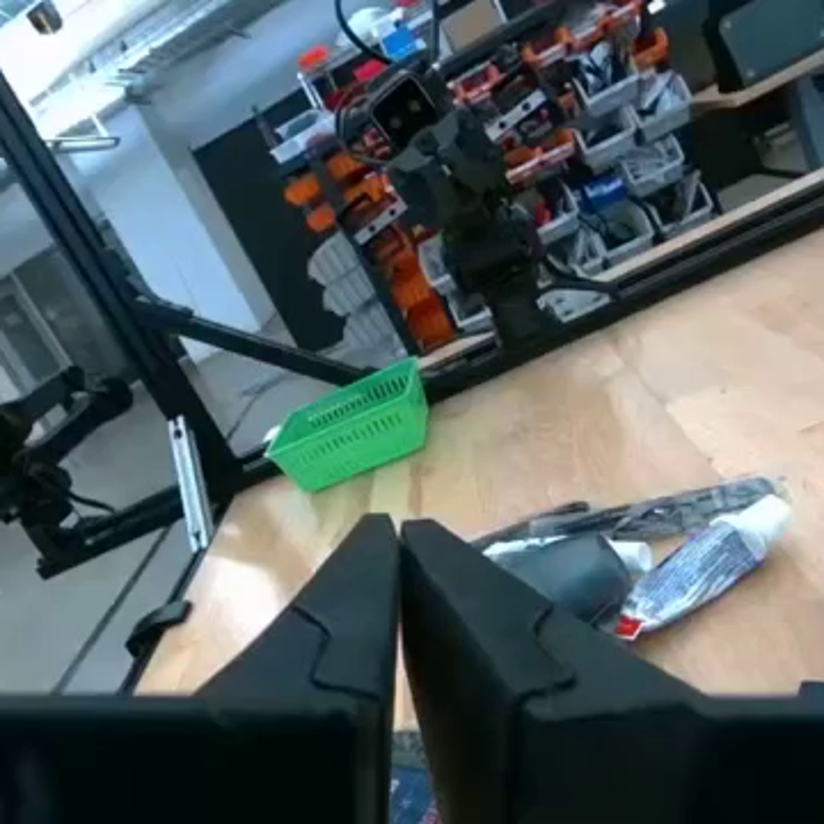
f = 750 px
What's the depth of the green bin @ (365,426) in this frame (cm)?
67.4

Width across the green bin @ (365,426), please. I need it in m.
0.146

